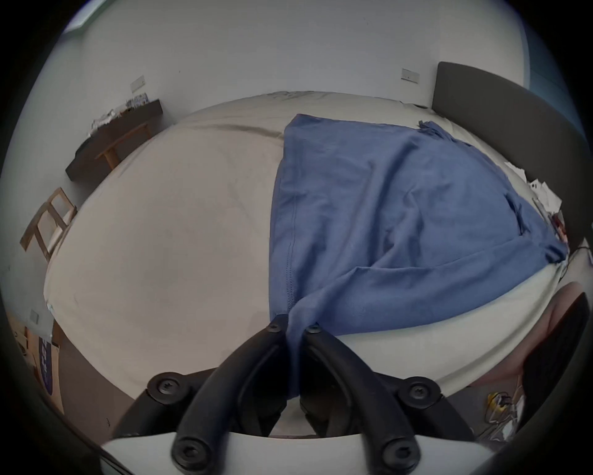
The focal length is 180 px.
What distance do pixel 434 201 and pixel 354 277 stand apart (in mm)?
167

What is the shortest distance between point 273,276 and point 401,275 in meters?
0.101

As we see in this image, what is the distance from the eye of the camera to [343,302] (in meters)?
0.115

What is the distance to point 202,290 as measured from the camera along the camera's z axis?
0.131 m

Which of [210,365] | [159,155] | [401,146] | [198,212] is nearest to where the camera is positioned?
[210,365]

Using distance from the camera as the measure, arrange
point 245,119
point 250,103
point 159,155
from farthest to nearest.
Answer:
point 250,103 > point 245,119 > point 159,155

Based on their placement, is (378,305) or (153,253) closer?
(378,305)

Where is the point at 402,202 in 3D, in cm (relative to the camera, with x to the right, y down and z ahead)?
(12.4, -4.2, 18.0)

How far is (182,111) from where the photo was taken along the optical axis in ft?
3.207

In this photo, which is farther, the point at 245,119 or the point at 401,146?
the point at 245,119

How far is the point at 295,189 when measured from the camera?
198 millimetres

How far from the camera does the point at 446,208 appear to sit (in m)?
0.172

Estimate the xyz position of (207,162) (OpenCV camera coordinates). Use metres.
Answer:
(-0.165, -0.140, 0.279)

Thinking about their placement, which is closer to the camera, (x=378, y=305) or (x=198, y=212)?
(x=378, y=305)

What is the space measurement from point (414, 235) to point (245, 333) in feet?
0.559

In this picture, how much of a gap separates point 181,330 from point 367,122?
566 mm

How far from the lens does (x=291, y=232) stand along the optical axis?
0.159 metres

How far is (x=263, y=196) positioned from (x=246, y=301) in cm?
12.3

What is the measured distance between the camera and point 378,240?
0.490 feet

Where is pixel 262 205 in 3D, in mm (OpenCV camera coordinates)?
(-38, -36, 190)

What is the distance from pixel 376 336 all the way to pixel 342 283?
51mm

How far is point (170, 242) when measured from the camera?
166mm

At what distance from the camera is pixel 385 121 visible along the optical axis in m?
0.430
